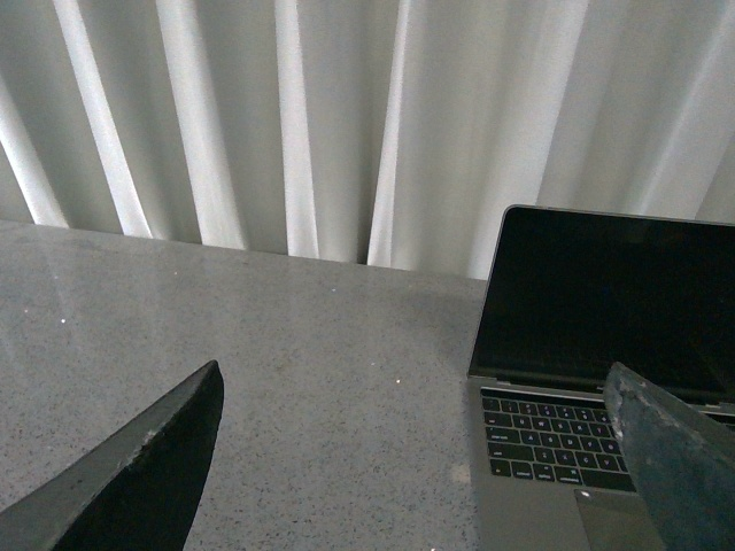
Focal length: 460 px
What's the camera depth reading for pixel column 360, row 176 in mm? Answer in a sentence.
In camera coordinates, pixel column 360, row 176 has a depth of 661 mm.

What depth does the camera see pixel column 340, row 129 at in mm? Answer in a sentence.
In this image, the depth of pixel column 340, row 129 is roughly 604 mm.

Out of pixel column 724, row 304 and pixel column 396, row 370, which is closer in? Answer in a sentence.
In this photo, of pixel column 724, row 304 and pixel column 396, row 370, the one closer to the camera is pixel column 724, row 304.

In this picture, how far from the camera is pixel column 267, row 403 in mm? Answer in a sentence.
The range from the camera to pixel column 267, row 403 is 463 mm.

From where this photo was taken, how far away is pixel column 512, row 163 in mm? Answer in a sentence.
Pixel column 512, row 163 sits 596 mm from the camera.

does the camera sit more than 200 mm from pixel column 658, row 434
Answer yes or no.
no

